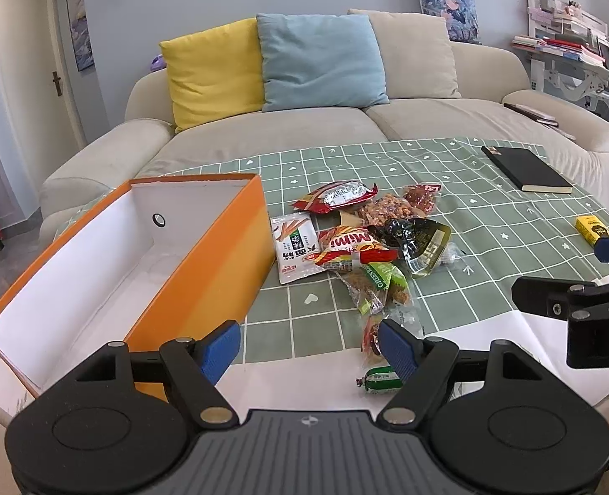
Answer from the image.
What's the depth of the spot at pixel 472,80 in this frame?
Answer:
The z-distance from the camera to the spot at pixel 472,80 is 1111 millimetres.
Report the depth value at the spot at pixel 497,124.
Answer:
The depth of the spot at pixel 497,124 is 762 millimetres.
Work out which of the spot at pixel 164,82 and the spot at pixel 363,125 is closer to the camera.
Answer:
Between the spot at pixel 164,82 and the spot at pixel 363,125, the one that comes first in depth is the spot at pixel 363,125.
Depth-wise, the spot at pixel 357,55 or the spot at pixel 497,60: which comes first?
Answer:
When the spot at pixel 357,55 and the spot at pixel 497,60 are compared by distance to the camera, the closer is the spot at pixel 357,55.
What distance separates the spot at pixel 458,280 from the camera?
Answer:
The depth of the spot at pixel 458,280 is 330 millimetres.
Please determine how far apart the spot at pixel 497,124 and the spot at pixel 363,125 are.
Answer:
Straight-line distance, the spot at pixel 497,124 to the spot at pixel 363,125: 427 millimetres.
